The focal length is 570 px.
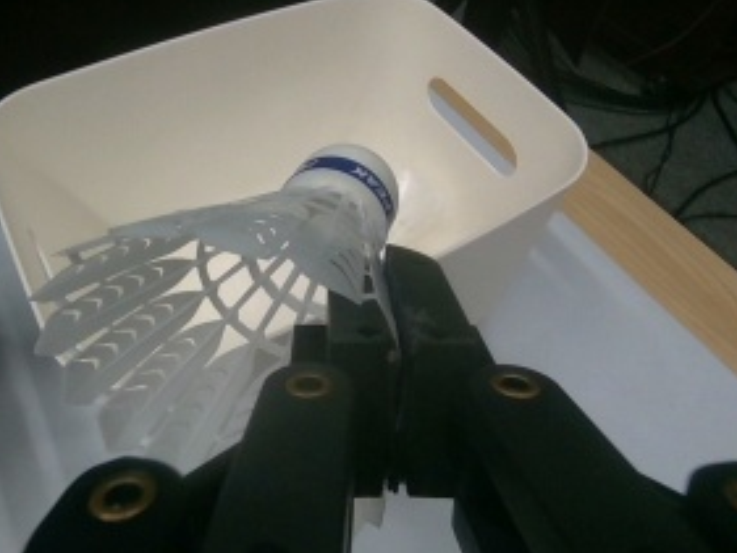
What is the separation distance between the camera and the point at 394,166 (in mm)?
414

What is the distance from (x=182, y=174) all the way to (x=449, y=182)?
0.581 feet

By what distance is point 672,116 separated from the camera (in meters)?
1.56

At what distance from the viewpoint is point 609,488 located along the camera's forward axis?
2.34 inches

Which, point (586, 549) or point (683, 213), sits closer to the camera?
point (586, 549)

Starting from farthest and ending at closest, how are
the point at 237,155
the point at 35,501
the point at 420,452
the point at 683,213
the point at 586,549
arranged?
1. the point at 683,213
2. the point at 237,155
3. the point at 35,501
4. the point at 420,452
5. the point at 586,549

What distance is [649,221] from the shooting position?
490mm

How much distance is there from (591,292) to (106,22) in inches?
45.31

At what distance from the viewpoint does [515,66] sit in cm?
151.6

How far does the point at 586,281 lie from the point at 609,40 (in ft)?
4.33

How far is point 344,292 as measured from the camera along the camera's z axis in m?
0.10

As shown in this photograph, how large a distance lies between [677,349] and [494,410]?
1.242 ft

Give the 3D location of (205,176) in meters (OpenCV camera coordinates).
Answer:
(-0.110, -0.067, 0.377)

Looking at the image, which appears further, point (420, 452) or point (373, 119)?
point (373, 119)

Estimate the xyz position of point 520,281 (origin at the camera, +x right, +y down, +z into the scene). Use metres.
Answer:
(0.107, 0.004, 0.415)

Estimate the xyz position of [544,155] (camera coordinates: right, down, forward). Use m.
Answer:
(0.093, -0.064, 0.310)

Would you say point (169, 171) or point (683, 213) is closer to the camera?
point (169, 171)

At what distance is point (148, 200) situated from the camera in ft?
1.19

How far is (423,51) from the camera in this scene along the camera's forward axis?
0.35 metres

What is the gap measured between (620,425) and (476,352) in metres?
0.32

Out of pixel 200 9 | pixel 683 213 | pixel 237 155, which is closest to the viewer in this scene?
pixel 237 155

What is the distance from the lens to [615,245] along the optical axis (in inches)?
18.59

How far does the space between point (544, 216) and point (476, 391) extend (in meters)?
0.22
